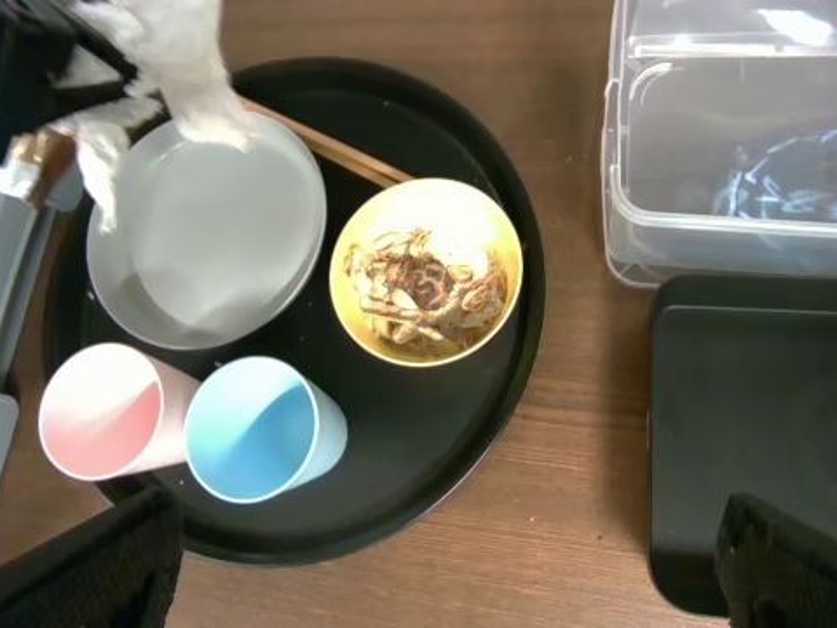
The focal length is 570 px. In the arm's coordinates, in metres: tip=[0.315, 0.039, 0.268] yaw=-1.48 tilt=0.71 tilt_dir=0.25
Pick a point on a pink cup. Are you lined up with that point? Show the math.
Pink cup: at (115, 400)
Going straight down, the gripper lands at: (506, 483)
Error right in the image ≈ -0.237 m
Error up in the image ≈ 0.049 m
Image right, in the arm's axes = (cos(yaw), sin(yaw)) = (cos(-1.48), sin(-1.48)) = (0.091, -0.996)
Image up, in the arm's axes = (-sin(yaw), cos(yaw)) = (0.996, 0.091)
Move = error right · image right + error up · image up = -0.237 · (0.091, -0.996) + 0.049 · (0.996, 0.091) = (0.027, 0.241) m
Target = tip + move = (0.315, 0.039) + (0.027, 0.241) = (0.342, 0.280) m
Distance to move = √(0.027² + 0.241²) = 0.243 m
Lined up (within 0.02 m)? 0.243 ≥ 0.02, so no
